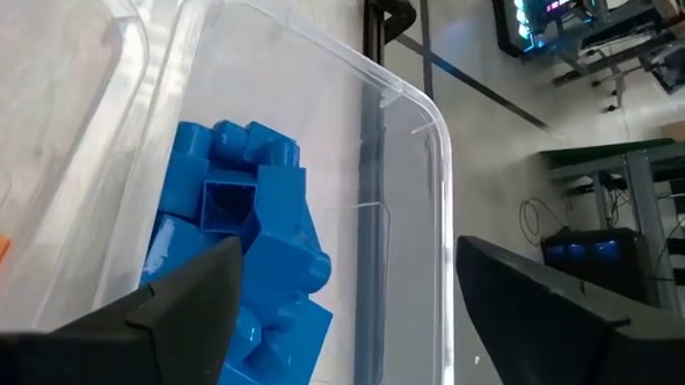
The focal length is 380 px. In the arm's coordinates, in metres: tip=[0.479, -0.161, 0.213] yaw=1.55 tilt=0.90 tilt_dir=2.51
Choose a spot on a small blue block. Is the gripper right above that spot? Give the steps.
Small blue block: pixel (230, 186)
Where the gripper would land: (158, 297)
Error right in the image ≈ 0.014 m
Error up in the image ≈ 0.063 m
Image right, in the arm's axes = (cos(yaw), sin(yaw)) = (cos(1.55), sin(1.55)) = (0.021, 1.000)
Image up, in the arm's axes = (-sin(yaw), cos(yaw)) = (-1.000, 0.021)
Move = error right × image right + error up × image up = 0.014 × (0.021, 1.000) + 0.063 × (-1.000, 0.021) = (-0.063, 0.015) m
Target = tip + move = (0.479, -0.161) + (-0.063, 0.015) = (0.416, -0.146) m
Length of the move = √((-0.063)² + 0.015²) = 0.065 m
Lined up (within 0.02 m)? 0.065 ≥ 0.02, so no
